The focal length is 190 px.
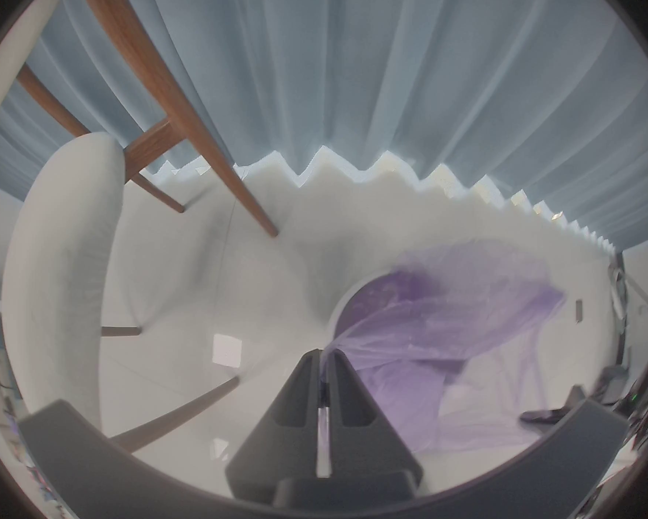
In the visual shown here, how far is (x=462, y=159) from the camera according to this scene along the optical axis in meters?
0.471

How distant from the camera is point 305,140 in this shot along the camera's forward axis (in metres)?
0.452

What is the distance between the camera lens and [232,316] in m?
0.471

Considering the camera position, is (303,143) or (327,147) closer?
(303,143)

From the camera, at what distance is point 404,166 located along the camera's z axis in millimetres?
563

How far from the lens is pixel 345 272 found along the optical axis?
1.653 ft

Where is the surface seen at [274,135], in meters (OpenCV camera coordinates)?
(-0.144, -0.358, 0.482)

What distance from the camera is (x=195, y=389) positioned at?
41.9cm

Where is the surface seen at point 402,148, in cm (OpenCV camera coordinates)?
(24.1, -33.4, 50.2)

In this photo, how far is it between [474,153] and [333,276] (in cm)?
55.3

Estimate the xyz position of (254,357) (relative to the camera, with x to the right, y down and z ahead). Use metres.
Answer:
(-0.180, 0.257, 0.449)

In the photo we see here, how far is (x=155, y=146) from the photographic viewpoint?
130mm

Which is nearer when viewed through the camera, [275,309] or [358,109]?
[358,109]

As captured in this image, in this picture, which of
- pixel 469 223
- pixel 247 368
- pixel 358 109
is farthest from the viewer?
pixel 469 223

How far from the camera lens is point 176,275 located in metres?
0.489

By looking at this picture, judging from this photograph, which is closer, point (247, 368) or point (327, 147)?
point (247, 368)

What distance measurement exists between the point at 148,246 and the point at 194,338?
356 millimetres

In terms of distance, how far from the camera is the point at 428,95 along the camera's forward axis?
31.4 centimetres

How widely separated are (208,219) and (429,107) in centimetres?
68.2

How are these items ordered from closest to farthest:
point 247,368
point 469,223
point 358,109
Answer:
1. point 358,109
2. point 247,368
3. point 469,223

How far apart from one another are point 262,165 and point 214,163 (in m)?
0.412

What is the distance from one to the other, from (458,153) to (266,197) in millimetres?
614

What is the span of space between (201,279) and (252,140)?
1.377 ft
